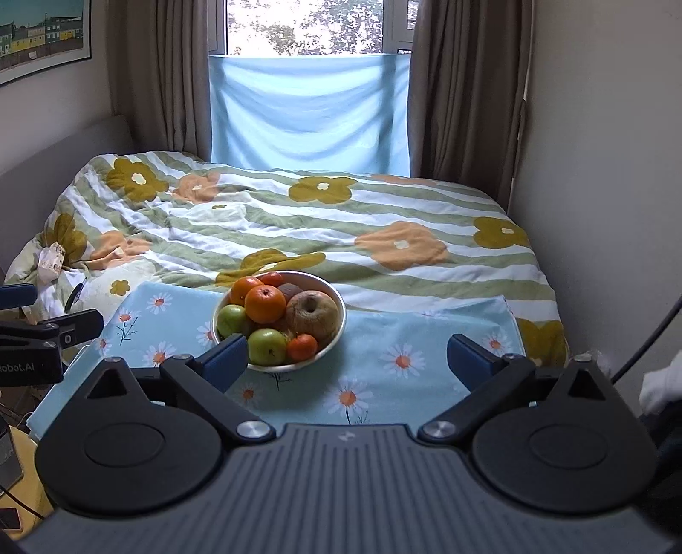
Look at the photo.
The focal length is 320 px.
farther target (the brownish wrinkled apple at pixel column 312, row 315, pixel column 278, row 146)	Pixel column 278, row 146.
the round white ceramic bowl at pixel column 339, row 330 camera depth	17.1 in.
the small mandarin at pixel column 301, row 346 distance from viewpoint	15.3 in.
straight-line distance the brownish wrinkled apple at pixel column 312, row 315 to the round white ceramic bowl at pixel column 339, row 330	1.8 in.
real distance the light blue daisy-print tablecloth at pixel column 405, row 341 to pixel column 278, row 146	59.6 in.
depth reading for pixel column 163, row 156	56.9 in.
